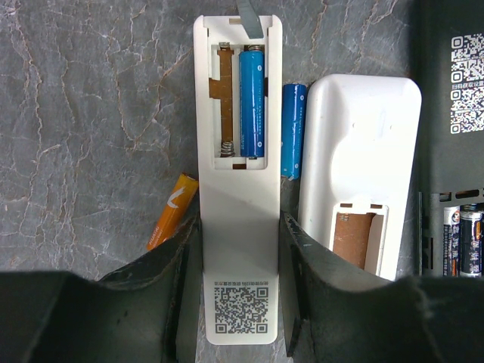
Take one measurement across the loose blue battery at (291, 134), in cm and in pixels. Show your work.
Real span ≈ 4.3 cm
Edges: (288, 178), (295, 83)
Span in pixels = √((295 − 288)² + (178 − 83)²) = 95 px
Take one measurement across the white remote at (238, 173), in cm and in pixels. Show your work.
Real span ≈ 14.6 cm
Edges: (238, 16), (238, 344)
Span in pixels = 344 − 16 = 328 px
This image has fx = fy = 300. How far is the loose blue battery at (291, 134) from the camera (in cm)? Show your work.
Distance = focal length × real span / span in pixels = 300 × 4.3 / 95 = 13.6 cm
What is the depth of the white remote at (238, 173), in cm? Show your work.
Distance = focal length × real span / span in pixels = 300 × 14.6 / 328 = 13.4 cm
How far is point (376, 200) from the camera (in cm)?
12.9
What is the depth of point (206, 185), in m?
0.13
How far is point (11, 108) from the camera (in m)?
0.14
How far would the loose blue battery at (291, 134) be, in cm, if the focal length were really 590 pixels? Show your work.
Distance = focal length × real span / span in pixels = 590 × 4.3 / 95 = 26.7 cm
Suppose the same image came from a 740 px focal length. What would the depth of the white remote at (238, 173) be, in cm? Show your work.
Distance = focal length × real span / span in pixels = 740 × 14.6 / 328 = 32.9 cm
